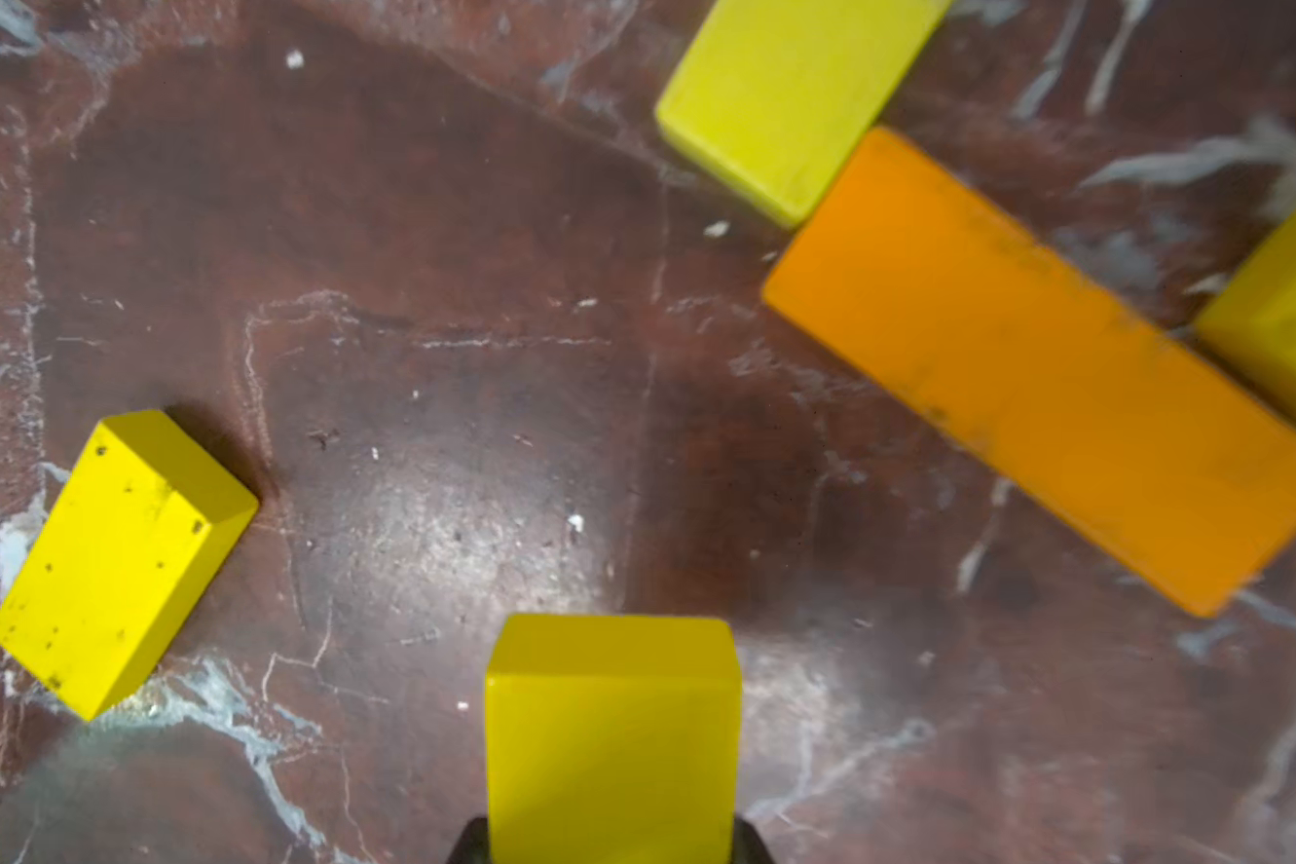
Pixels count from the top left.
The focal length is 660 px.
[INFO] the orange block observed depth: 10.2 cm.
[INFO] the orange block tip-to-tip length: 8.7 cm.
